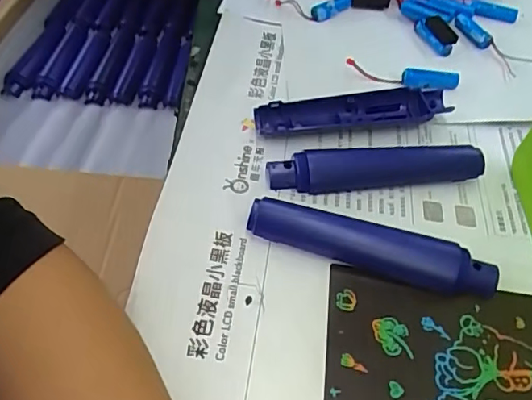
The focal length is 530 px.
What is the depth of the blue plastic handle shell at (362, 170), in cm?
41.9
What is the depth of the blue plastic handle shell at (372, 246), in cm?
36.1
